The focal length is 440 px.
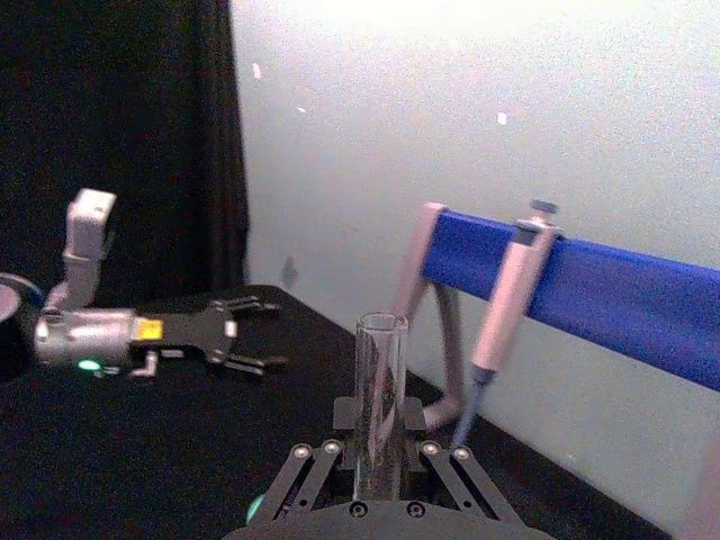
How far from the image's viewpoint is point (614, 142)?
399mm

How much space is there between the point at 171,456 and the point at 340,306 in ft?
1.321

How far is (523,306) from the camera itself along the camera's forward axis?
34.5cm

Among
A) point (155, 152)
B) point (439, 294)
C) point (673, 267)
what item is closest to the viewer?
point (673, 267)

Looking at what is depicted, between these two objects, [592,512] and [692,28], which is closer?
[692,28]

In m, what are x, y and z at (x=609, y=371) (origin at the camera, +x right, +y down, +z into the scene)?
(0.250, 0.101, 0.437)

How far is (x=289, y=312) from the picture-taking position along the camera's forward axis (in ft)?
2.865

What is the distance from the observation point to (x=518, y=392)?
1.725 ft

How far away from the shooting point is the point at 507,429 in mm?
543

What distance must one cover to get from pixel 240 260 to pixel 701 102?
3.150 feet

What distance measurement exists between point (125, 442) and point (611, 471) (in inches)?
20.63

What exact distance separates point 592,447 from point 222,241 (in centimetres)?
87.4

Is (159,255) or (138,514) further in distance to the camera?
(159,255)

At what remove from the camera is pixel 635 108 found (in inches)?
15.03

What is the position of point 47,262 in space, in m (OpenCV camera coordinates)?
(-0.640, -0.016, 0.908)

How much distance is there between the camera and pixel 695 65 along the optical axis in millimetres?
344

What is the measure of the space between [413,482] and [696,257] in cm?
36.0

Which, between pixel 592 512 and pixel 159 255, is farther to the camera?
pixel 159 255

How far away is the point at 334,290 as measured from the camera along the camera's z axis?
0.827 meters

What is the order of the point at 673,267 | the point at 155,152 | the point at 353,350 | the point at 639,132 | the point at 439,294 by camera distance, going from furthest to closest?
1. the point at 155,152
2. the point at 353,350
3. the point at 439,294
4. the point at 639,132
5. the point at 673,267

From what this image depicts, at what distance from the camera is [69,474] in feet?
1.462

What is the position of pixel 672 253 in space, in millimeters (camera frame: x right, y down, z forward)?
(272, -14, 378)

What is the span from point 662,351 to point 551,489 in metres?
0.243
